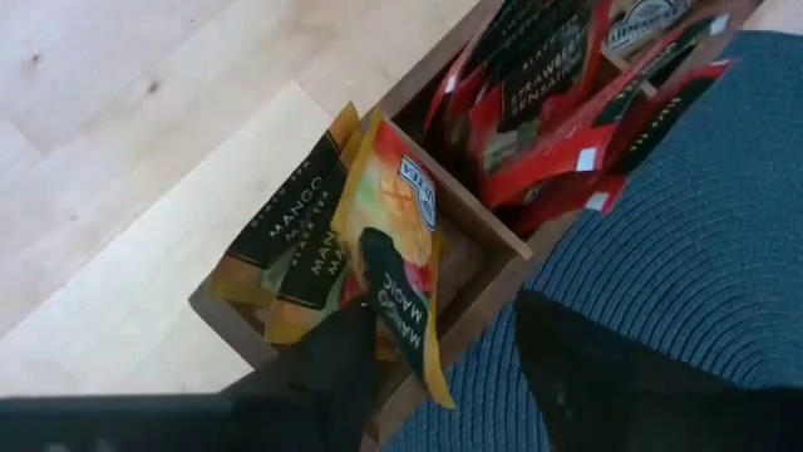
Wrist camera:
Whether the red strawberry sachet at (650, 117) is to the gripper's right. Yep.
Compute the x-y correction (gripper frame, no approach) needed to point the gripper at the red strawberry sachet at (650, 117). 0.059 m right; 0.046 m up.
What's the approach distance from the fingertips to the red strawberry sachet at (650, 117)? 0.021 m.
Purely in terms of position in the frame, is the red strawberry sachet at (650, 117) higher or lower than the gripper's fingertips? Higher.
